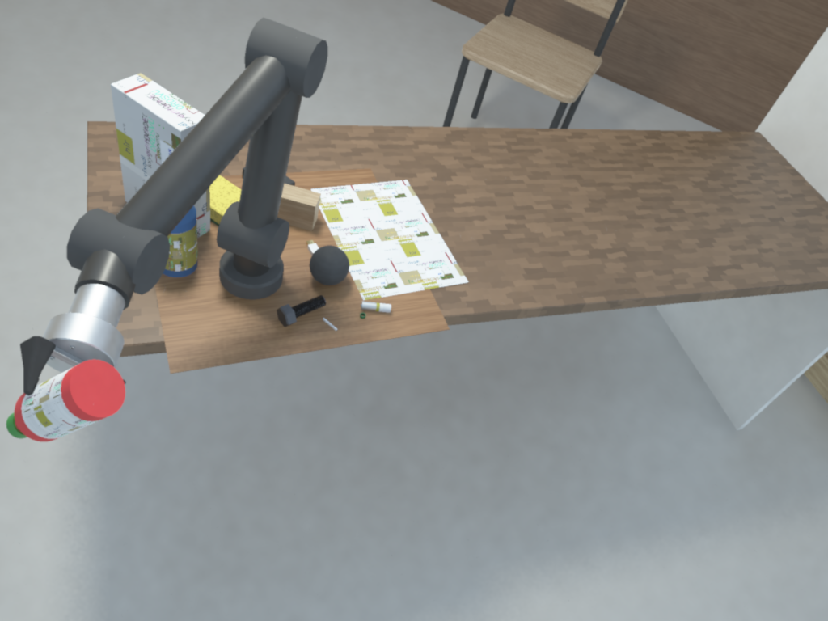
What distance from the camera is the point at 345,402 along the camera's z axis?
182.8 cm

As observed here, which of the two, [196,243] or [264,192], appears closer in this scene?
[264,192]

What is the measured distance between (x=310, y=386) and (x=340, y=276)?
0.776 meters

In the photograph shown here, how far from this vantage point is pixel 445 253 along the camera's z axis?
50.35 inches

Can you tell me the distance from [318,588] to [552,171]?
1078 mm

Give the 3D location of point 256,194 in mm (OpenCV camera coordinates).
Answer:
(-232, -171, 990)

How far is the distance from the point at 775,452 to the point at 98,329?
2.002 meters

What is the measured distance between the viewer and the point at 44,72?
2.485 m

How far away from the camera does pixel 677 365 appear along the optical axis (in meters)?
2.198

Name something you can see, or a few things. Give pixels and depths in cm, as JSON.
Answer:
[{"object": "bolt", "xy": [298, 310], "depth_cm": 108.0}, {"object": "bottle", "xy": [68, 402], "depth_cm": 63.1}]

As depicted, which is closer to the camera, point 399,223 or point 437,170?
point 399,223

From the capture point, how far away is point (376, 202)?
133.3 cm

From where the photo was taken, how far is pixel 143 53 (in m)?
2.702

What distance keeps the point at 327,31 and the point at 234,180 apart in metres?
2.151

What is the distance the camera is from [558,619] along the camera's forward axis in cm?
156.3

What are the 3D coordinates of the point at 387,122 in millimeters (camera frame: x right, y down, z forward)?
(-108, -773, 2761)

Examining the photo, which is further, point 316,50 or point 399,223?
point 399,223

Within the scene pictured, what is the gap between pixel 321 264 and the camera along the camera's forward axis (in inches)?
43.75
